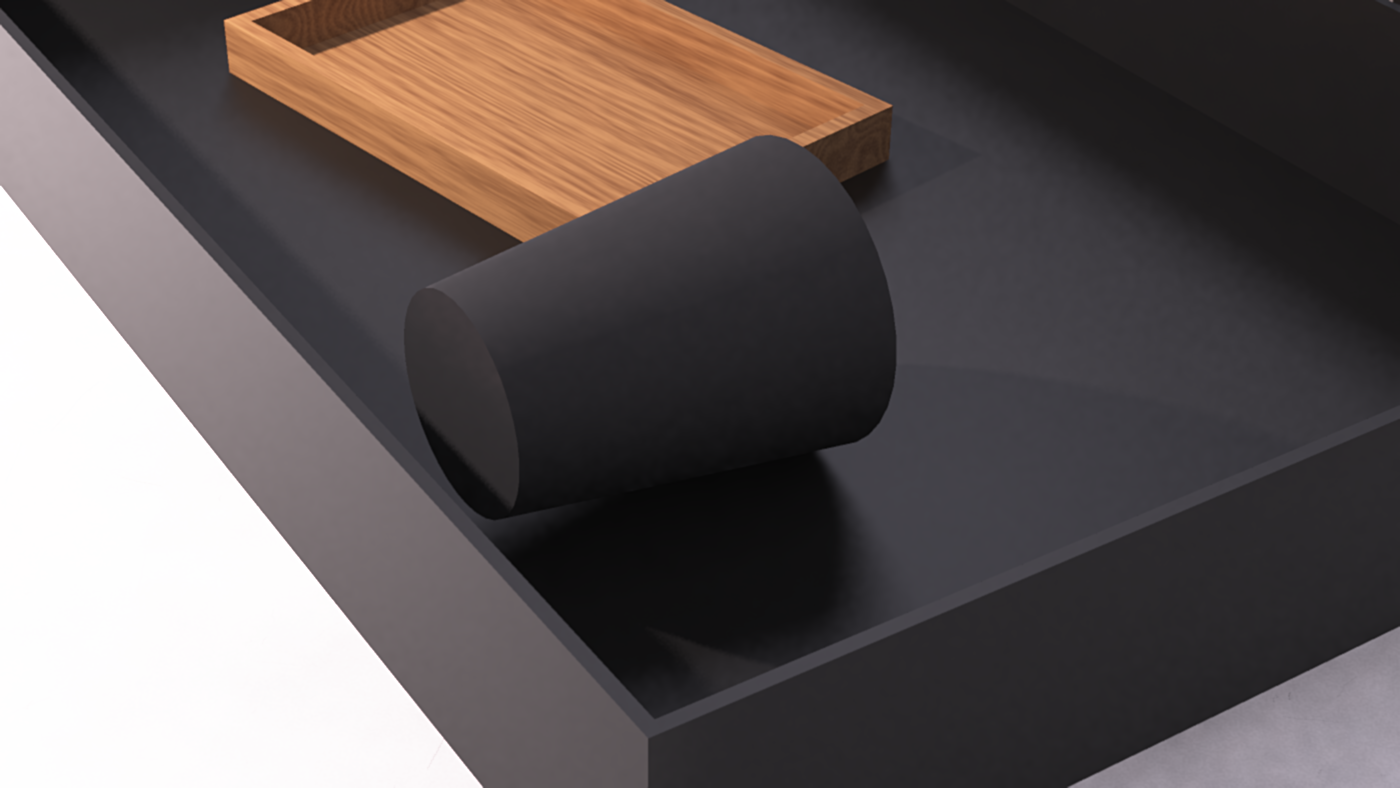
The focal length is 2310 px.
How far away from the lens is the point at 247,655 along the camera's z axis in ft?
1.964

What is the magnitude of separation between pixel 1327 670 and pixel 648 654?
6.97 inches

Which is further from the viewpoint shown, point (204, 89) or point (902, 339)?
point (204, 89)

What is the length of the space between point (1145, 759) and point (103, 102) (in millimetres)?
474

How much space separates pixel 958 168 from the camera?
0.818 metres

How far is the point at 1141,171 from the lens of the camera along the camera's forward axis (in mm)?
818

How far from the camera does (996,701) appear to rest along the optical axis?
20.80 inches

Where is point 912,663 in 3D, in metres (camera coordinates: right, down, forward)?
(0.046, 0.059, 0.503)

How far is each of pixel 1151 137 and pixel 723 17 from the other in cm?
18.3

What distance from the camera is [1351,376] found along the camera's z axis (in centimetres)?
71.1

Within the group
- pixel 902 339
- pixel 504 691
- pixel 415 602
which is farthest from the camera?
pixel 902 339

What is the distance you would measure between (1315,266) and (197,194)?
379mm

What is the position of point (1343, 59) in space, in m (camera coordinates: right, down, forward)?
(0.220, -0.115, 0.789)

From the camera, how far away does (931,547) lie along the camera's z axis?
637 millimetres

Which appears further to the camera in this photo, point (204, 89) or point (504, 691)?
point (204, 89)

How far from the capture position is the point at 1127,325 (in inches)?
28.88

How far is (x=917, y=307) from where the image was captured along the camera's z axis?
29.14 inches

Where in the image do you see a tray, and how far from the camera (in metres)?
(544, 96), 0.852 metres
